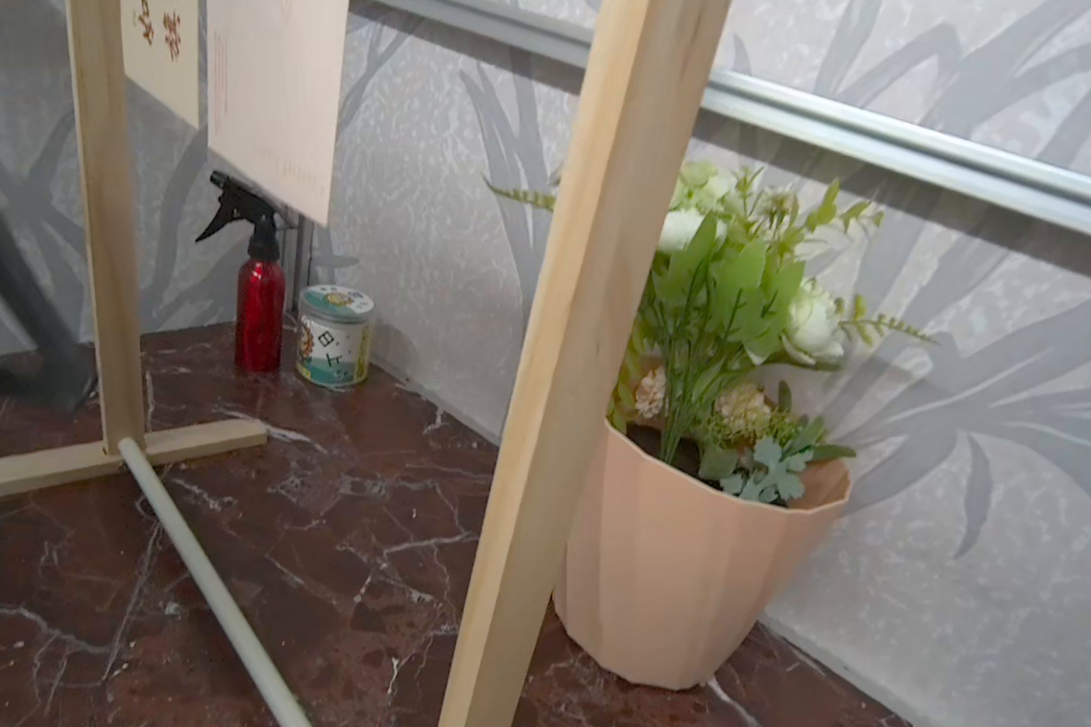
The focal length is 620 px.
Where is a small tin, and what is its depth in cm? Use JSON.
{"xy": [331, 308], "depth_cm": 68.4}
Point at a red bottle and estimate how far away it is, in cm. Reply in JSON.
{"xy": [252, 212], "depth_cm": 63.8}
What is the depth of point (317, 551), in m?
0.500
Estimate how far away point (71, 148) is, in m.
0.628
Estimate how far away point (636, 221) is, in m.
0.141
